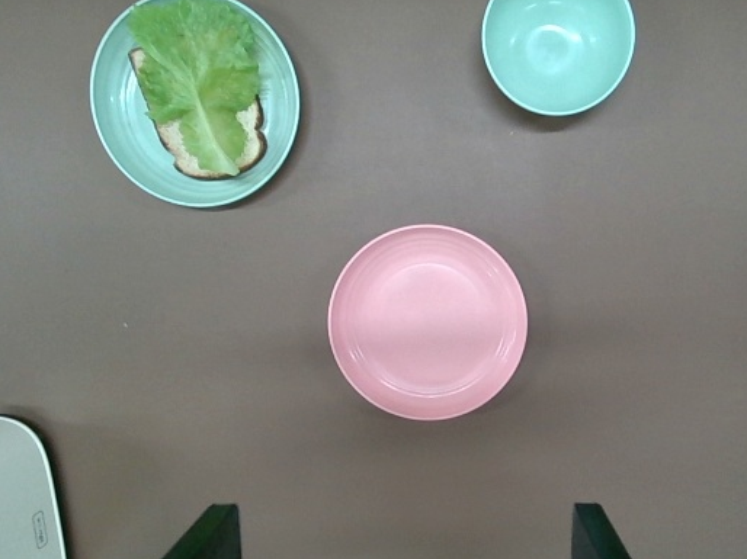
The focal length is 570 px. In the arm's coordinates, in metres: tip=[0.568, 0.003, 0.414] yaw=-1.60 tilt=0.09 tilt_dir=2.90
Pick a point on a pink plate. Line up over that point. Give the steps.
Pink plate: at (427, 305)
Spot straight below the gripper: (441, 292)
Gap right in the image ≈ -0.015 m
Gap up in the image ≈ -0.013 m
Image right, in the arm's axes = (cos(yaw), sin(yaw)) = (cos(-1.60), sin(-1.60)) = (-0.029, -1.000)
Image up, in the arm's axes = (-sin(yaw), cos(yaw)) = (1.000, -0.029)
Move = gap right × image right + gap up × image up = -0.015 × (-0.029, -1.000) + (-0.013) × (1.000, -0.029) = (-0.013, 0.015) m
Target = tip + move = (0.568, 0.003) + (-0.013, 0.015) = (0.555, 0.018) m
Length of the move = √((-0.013)² + 0.015²) = 0.01985 m
Lined up to begin with (within 0.02 m)? 0.01985 < 0.02, so yes
